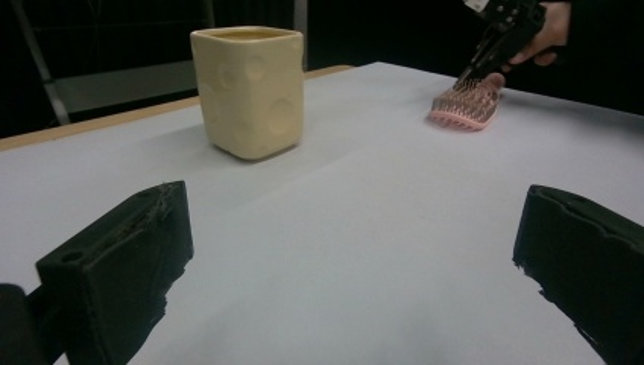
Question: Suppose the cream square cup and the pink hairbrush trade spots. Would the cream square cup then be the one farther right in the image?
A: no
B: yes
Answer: B: yes

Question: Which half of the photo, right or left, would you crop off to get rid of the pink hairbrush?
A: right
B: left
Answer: A: right

